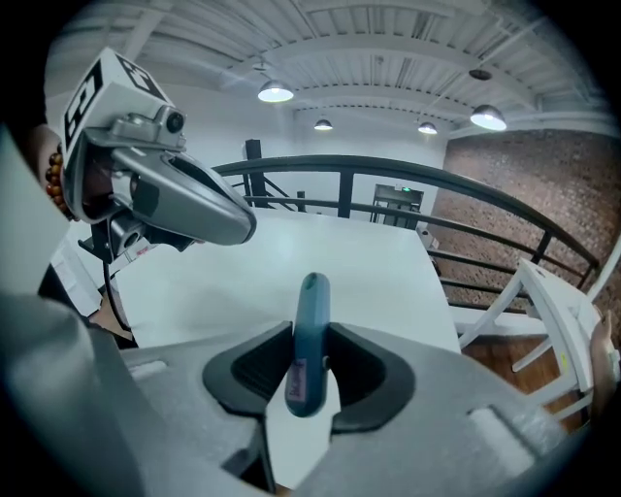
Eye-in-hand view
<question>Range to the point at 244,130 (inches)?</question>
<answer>125.5</answer>
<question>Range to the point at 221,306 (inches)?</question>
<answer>8.5</answer>
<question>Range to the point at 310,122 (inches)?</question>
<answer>184.1</answer>
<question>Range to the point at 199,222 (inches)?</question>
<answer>3.1</answer>
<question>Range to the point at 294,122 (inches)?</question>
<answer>187.9</answer>
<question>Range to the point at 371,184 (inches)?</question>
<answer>212.4</answer>
